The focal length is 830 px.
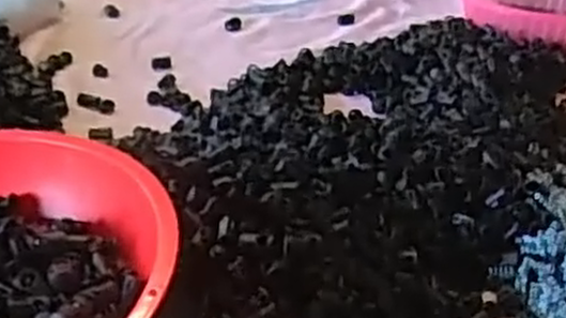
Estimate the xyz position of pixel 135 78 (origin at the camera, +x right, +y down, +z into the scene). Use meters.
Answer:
(-0.142, -0.078, 0.828)

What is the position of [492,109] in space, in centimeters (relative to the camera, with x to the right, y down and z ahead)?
(17.8, -4.2, 68.5)

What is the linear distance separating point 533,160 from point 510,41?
0.893ft

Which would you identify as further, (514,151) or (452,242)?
(514,151)

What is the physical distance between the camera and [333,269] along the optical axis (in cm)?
48.3

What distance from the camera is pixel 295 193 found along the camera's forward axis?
0.518 meters

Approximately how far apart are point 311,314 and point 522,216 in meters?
0.182

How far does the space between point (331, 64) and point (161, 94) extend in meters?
0.166

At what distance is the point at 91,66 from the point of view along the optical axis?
0.855 m

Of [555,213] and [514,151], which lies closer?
[555,213]

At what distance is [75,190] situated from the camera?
1.654 feet

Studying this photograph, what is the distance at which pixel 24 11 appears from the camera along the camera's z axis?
0.923m

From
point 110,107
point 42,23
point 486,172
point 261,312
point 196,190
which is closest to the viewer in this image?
point 261,312

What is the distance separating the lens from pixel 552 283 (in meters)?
0.519

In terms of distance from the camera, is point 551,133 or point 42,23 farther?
point 42,23

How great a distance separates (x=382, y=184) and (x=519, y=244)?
0.339ft

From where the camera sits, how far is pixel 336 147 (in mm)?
602

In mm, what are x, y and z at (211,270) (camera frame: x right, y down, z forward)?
(-40, 63, 477)

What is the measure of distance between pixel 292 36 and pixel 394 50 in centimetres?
16.2

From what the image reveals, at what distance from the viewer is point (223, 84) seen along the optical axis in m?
0.822

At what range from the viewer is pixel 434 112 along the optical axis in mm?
716

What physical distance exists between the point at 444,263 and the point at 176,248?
20.3cm

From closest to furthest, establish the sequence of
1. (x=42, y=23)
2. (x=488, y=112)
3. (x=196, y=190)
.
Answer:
(x=196, y=190) → (x=488, y=112) → (x=42, y=23)
